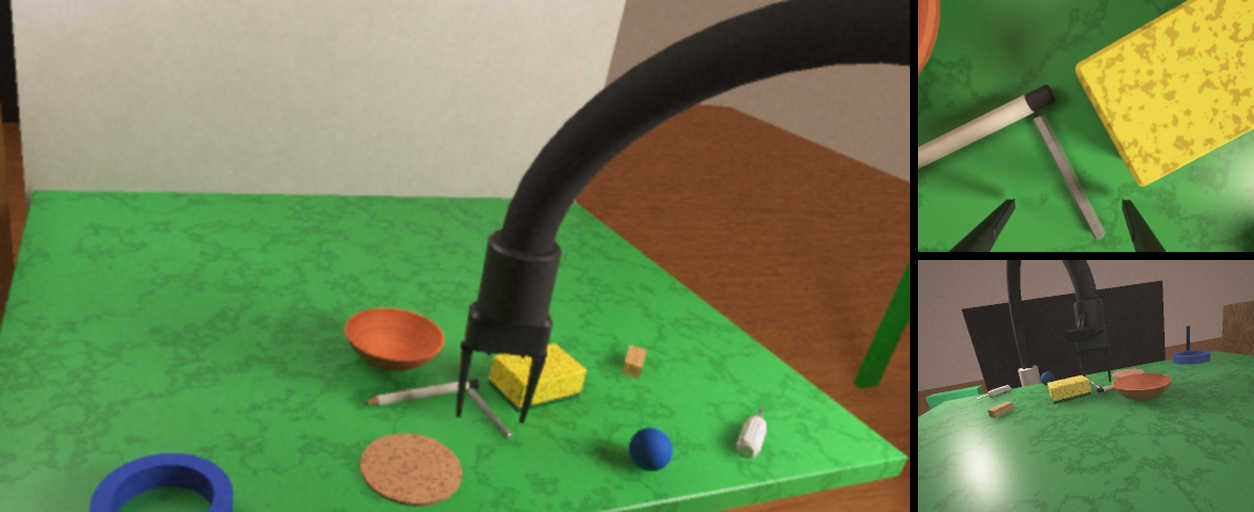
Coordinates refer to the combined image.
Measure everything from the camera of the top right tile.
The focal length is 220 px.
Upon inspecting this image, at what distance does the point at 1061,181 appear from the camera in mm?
131

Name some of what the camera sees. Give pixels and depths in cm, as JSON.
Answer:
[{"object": "sponge", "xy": [1175, 85], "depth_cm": 8.6}, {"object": "pen", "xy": [985, 125], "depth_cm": 11.4}]

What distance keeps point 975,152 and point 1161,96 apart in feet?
0.352

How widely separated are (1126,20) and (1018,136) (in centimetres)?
8.9

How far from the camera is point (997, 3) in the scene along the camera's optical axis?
115mm

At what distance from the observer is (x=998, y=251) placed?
0.136 meters

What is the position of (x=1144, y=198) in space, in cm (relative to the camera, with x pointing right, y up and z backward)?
(3.6, -4.5, -13.3)

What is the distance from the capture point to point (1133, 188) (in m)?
0.132

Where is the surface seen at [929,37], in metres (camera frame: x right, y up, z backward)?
(-0.062, 0.035, -0.086)

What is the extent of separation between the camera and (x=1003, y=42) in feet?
0.388

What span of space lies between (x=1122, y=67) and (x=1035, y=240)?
0.117m

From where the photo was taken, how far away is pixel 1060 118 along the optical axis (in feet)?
0.410

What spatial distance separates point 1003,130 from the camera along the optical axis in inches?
4.93

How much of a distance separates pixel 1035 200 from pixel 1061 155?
0.035 m

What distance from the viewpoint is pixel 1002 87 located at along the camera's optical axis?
0.400 feet
